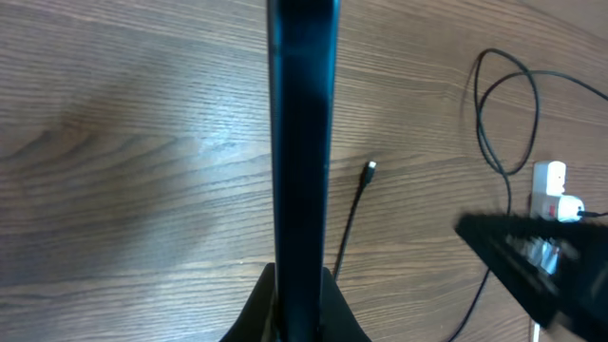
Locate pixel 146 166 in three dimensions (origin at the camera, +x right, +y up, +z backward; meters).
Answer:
(-0.141, 0.004, -0.274)

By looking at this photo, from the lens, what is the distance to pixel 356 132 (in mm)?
370

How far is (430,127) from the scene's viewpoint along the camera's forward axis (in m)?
0.424

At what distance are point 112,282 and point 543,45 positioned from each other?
2.343ft

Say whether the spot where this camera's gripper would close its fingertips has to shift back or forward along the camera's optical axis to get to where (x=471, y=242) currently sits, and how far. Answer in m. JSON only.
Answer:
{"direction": "forward", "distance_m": 0.122}

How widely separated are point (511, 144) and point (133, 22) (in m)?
0.555

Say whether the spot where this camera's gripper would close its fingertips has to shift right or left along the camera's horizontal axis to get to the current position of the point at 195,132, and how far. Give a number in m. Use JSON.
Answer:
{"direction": "left", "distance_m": 0.102}

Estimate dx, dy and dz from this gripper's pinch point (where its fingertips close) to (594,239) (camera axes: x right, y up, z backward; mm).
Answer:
(156, -3, -69)

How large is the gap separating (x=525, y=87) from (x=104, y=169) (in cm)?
61.6

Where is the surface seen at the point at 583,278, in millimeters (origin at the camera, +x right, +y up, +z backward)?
(149, -57, -163)

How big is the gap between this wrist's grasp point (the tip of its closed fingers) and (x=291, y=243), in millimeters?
38

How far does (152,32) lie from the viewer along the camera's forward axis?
0.879 feet

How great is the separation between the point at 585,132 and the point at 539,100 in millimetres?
184

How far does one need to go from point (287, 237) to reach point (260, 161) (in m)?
0.263

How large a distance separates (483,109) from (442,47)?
123 mm

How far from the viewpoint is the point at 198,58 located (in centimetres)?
28.6

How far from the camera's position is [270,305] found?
6.9cm

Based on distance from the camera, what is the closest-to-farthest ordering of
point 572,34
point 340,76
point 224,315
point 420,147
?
1. point 224,315
2. point 340,76
3. point 420,147
4. point 572,34

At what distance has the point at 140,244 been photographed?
0.276 meters

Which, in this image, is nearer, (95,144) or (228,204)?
(95,144)

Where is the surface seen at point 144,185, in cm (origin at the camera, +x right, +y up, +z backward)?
(-14.3, -1.3, -27.4)

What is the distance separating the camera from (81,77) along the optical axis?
0.248 metres

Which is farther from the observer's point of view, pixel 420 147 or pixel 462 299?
pixel 462 299

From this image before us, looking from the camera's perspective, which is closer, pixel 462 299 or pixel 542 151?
pixel 462 299

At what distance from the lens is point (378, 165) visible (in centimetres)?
38.9

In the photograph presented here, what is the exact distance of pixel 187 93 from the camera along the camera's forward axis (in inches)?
11.20

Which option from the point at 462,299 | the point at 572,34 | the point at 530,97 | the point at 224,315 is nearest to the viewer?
the point at 224,315
